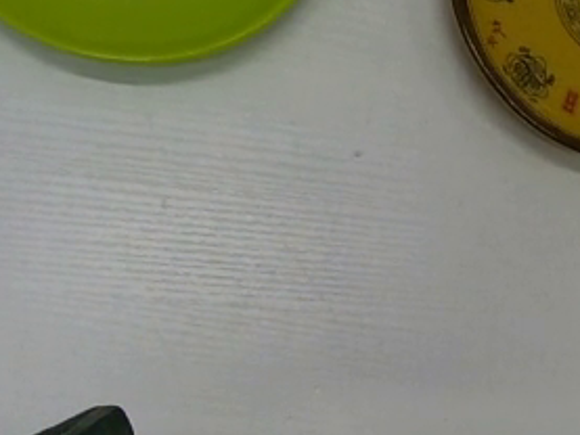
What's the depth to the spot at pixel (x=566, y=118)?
32.5 centimetres
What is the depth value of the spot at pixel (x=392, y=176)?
32.2 centimetres
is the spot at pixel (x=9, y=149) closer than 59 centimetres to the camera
yes
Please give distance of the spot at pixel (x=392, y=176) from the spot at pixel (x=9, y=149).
14.0 centimetres
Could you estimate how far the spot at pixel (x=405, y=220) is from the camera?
32.0 centimetres
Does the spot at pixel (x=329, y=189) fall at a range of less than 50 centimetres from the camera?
yes
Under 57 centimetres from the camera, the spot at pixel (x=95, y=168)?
yes
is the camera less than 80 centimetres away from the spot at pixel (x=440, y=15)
yes
